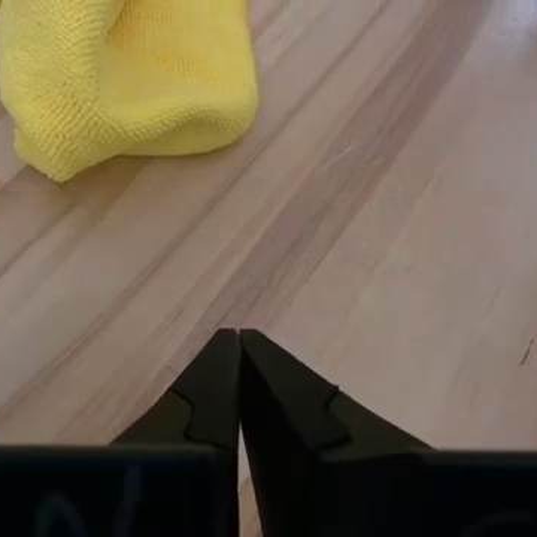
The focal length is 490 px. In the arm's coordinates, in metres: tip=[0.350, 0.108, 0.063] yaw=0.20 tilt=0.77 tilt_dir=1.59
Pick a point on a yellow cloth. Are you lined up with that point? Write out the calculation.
Yellow cloth: pixel (123, 75)
Going straight down, the gripper lands at: (195, 402)
Error right in the picture ≈ -0.033 m
Error up in the picture ≈ 0.113 m
Picture right, in the arm's axes = (cos(yaw), sin(yaw)) = (cos(0.20), sin(0.20)) = (0.980, 0.199)
Picture up, in the arm's axes = (-sin(yaw), cos(yaw)) = (-0.199, 0.980)
Move = error right × picture right + error up × picture up = -0.033 × (0.980, 0.199) + 0.113 × (-0.199, 0.980) = (-0.055, 0.104) m
Target = tip + move = (0.350, 0.108) + (-0.055, 0.104) = (0.295, 0.212) m
Distance to move = √((-0.055)² + 0.104²) = 0.118 m
Lined up (within 0.02 m)? 0.118 ≥ 0.02, so no
